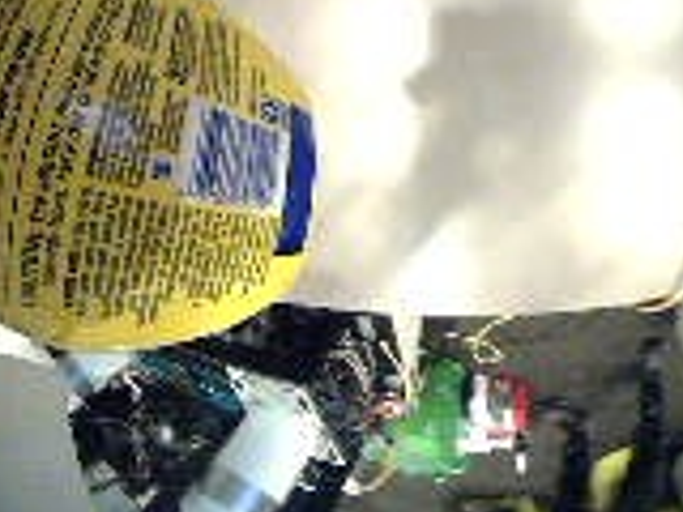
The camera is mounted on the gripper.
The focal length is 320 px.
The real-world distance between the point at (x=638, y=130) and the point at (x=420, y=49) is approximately 199 millimetres.
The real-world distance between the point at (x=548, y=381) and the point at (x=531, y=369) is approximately 130 millimetres.
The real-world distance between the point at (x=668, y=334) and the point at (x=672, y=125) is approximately 1388 millimetres.
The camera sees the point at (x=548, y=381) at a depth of 1256 millimetres.
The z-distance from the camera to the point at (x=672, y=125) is 160 millimetres.
